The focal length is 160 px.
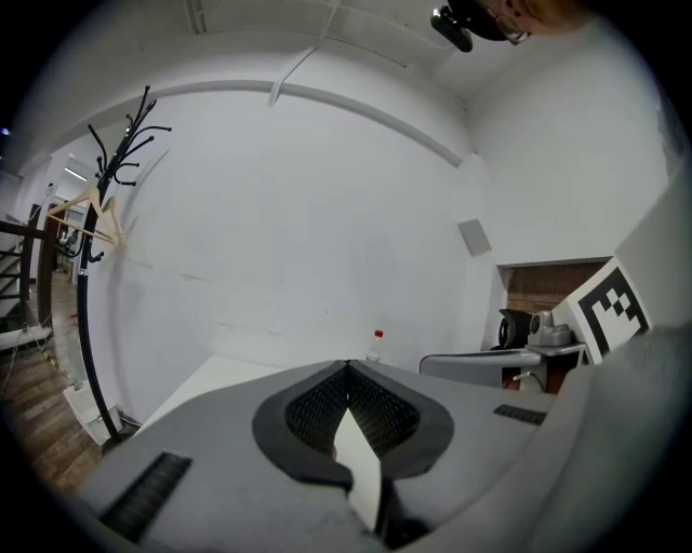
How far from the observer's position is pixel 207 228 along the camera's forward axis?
1.814ft

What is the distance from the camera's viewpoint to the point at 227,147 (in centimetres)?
56.8

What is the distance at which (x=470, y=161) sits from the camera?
0.838 m

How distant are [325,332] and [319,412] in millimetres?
626

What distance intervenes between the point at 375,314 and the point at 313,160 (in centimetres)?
79.3

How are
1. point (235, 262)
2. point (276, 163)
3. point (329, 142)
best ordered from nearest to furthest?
point (235, 262) < point (276, 163) < point (329, 142)

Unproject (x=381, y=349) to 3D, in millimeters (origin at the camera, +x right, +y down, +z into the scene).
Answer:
(140, 303, 622)

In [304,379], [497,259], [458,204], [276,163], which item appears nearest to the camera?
[304,379]

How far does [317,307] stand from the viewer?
2.182 ft

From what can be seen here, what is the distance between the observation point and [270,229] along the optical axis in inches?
24.62

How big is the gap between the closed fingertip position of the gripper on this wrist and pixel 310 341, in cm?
60.9

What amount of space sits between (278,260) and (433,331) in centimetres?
86.3

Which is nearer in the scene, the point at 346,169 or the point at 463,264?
the point at 346,169

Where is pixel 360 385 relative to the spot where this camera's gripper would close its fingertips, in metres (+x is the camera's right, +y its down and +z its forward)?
(0.000, 0.014, -0.022)

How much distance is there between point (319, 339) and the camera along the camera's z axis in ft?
2.168

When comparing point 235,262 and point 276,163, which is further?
point 276,163

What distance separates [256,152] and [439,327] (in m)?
1.319

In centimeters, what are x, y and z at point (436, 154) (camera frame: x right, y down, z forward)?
(62.6, -84.4, 90.4)

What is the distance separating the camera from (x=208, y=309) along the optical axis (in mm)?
546

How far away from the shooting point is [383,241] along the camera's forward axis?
2.478 ft

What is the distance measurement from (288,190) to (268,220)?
0.531 ft

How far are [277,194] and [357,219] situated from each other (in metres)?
0.372

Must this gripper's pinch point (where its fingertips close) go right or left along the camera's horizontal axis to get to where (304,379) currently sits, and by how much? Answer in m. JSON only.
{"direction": "left", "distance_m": 0.031}

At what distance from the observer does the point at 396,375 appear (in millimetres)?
84

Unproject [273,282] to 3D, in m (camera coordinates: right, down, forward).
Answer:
(-0.296, 0.029, 0.623)

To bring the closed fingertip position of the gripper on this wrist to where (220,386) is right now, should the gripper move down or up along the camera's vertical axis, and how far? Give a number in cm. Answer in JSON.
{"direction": "down", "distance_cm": 29.9}
